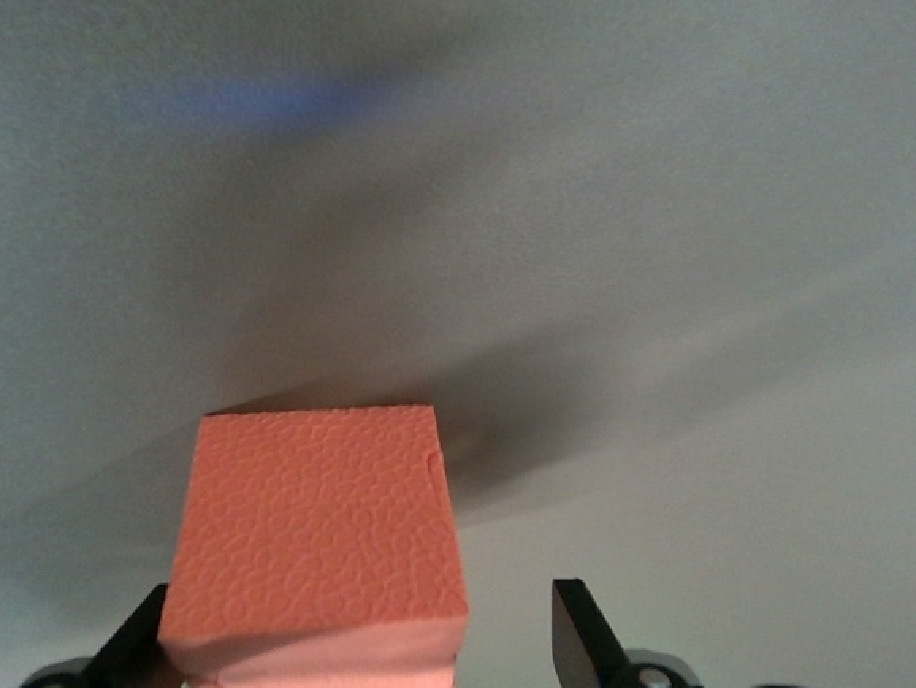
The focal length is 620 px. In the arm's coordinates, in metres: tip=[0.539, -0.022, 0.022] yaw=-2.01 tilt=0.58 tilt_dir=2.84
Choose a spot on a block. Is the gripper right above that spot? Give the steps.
Block: at (316, 614)
Where the gripper would land: (372, 590)
Gap right in the image ≈ -0.011 m
Gap up in the image ≈ 0.040 m (as if seen from straight overhead; perspective puts the point's pixel below the landing spot)
Image right, in the arm's axes = (cos(yaw), sin(yaw)) = (cos(-2.01), sin(-2.01)) = (-0.425, -0.905)
Image up, in the arm's axes = (-sin(yaw), cos(yaw)) = (0.905, -0.425)
Move = gap right * image right + gap up * image up = -0.011 * (-0.425, -0.905) + 0.040 * (0.905, -0.425) = (0.041, -0.007) m
New position = tip + move = (0.539, -0.022) + (0.041, -0.007) = (0.580, -0.029) m
Length of the move = sqrt(0.041^2 + (-0.007)^2) = 0.042 m
Lined up (within 0.02 m)? 0.042 >= 0.02, so no
